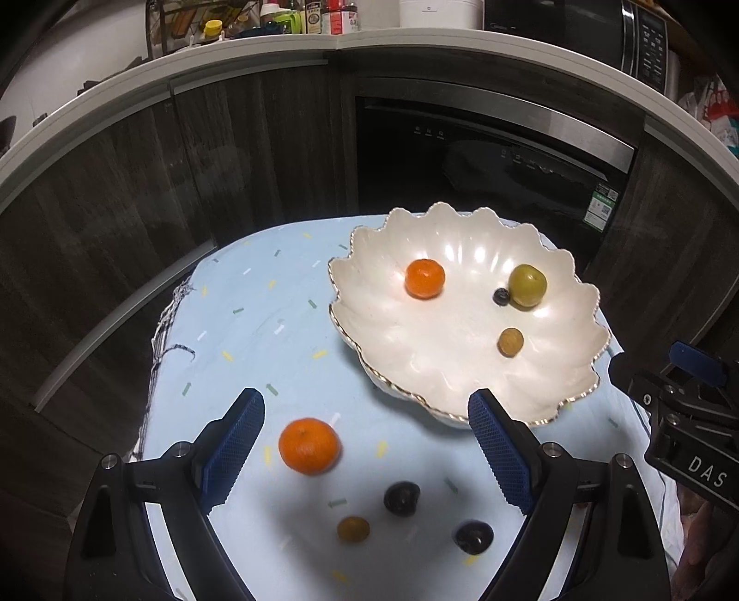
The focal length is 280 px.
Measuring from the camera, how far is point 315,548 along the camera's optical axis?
0.525ft

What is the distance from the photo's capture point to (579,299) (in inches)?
9.82

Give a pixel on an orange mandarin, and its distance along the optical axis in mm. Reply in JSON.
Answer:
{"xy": [424, 278], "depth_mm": 296}

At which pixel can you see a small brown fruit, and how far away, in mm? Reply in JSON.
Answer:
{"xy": [510, 342], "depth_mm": 251}

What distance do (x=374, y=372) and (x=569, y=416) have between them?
0.686ft

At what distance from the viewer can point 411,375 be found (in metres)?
0.25

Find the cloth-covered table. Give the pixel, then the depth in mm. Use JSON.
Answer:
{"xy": [259, 315], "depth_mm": 311}

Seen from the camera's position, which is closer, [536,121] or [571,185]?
[536,121]

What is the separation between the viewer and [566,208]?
0.39m

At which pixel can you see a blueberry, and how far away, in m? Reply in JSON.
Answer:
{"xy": [500, 296], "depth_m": 0.299}

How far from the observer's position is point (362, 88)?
0.49 metres

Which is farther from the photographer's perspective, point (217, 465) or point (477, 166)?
point (477, 166)

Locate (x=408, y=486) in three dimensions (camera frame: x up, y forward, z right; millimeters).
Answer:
(-123, 178, 32)

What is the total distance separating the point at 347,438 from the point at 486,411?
0.16m

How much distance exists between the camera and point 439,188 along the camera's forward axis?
557 millimetres

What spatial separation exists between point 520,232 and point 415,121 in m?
0.35

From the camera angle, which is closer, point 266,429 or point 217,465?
point 217,465

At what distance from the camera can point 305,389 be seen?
253mm

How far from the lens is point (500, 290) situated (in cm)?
30.2

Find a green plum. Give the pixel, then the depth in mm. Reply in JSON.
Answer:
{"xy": [528, 285], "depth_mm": 275}

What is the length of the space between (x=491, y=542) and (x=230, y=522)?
210mm

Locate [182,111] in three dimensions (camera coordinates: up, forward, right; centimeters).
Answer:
(34.3, 30.8, -30.5)

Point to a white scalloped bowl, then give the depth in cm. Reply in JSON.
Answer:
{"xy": [443, 370], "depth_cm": 25.7}
